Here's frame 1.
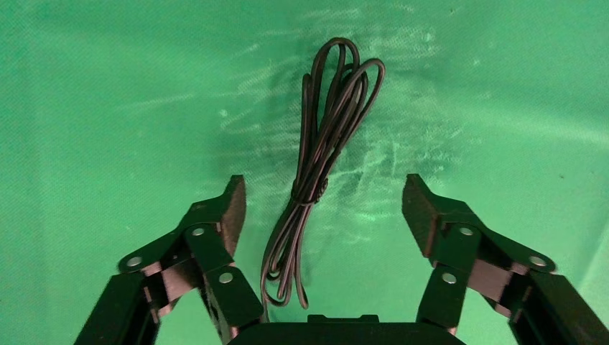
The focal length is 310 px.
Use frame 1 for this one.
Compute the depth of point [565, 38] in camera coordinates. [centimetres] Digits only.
15.7
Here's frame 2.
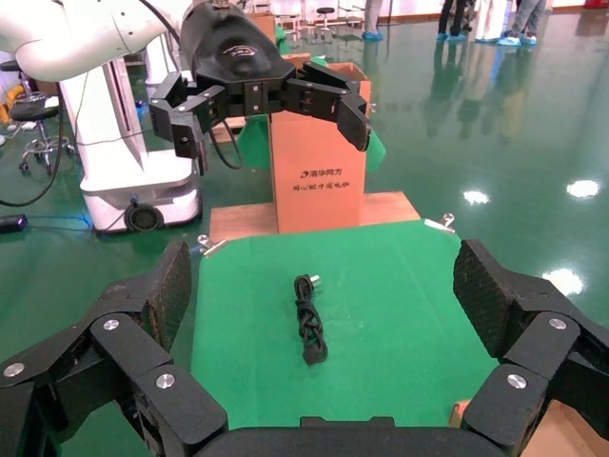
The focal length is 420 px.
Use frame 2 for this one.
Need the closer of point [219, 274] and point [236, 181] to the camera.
point [219, 274]
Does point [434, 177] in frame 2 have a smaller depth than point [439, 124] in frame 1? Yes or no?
no
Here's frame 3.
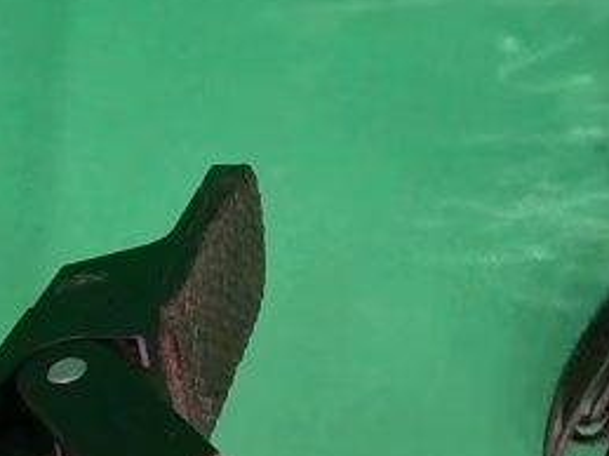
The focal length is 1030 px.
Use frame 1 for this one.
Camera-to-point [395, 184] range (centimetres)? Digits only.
17.3
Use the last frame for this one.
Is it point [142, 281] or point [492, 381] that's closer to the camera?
point [142, 281]
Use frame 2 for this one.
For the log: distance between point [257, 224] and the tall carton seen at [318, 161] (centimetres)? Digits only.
26.8
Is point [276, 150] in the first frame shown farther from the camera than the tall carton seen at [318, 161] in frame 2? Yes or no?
no
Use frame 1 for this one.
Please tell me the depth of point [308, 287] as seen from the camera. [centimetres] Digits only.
18.8
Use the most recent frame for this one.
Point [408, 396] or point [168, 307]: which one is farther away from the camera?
point [408, 396]
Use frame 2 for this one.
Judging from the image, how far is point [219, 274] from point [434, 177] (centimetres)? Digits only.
77.6
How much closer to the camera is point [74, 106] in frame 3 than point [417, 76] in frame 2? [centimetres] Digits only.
212.1
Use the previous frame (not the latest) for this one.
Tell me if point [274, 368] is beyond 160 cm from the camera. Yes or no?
no
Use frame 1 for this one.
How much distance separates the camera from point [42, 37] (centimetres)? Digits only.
14.1
